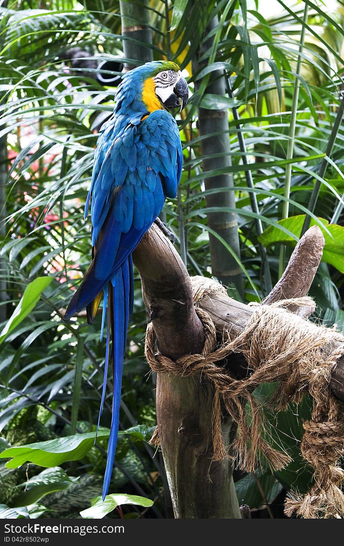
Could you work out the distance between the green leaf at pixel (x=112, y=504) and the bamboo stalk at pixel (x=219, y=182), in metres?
0.8 m
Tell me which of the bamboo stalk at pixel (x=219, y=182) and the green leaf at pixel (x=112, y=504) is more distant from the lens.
the bamboo stalk
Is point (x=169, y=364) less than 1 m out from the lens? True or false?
false
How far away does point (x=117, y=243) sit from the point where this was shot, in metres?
1.2 m
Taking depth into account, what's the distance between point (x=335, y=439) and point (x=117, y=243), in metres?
0.5 m
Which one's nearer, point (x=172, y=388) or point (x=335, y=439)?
point (x=335, y=439)
